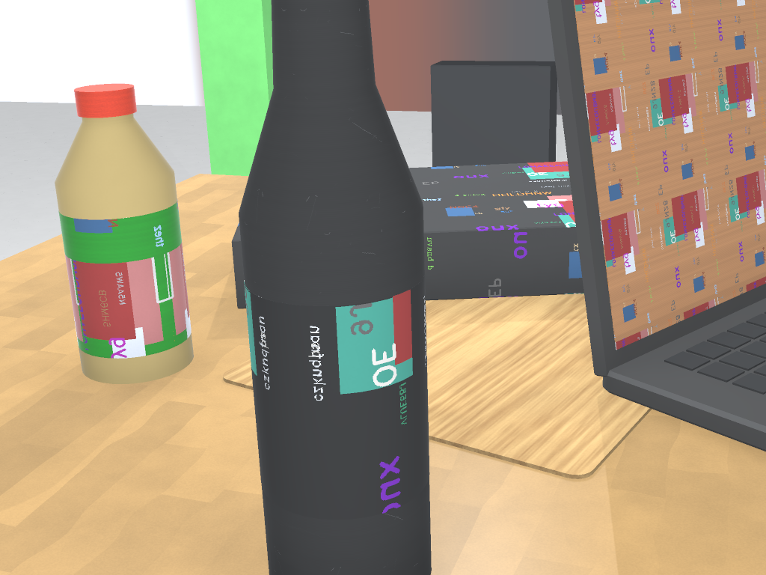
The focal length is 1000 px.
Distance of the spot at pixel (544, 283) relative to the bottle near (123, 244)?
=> 0.266 metres
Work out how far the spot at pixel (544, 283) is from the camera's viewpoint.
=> 0.636 metres
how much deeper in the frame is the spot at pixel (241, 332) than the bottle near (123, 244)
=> 0.089 metres
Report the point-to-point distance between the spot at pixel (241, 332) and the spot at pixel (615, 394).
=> 0.227 metres
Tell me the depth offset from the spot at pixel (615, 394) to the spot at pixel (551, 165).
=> 0.287 metres
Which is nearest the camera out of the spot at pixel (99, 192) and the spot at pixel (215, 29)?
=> The spot at pixel (99, 192)
